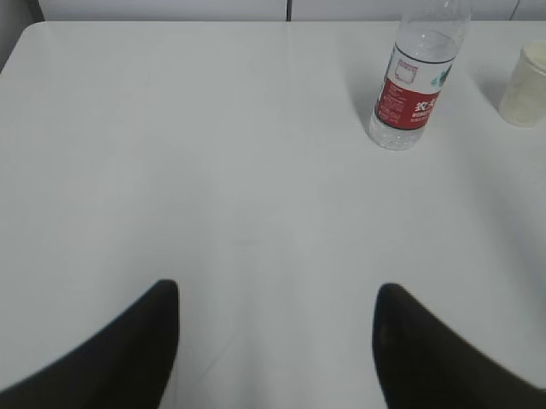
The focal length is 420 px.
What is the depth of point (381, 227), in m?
0.409
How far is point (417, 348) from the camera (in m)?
0.091
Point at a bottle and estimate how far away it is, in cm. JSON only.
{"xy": [432, 27], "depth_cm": 38.0}
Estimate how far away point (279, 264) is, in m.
0.377
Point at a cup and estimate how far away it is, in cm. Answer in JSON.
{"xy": [522, 108], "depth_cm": 50.2}
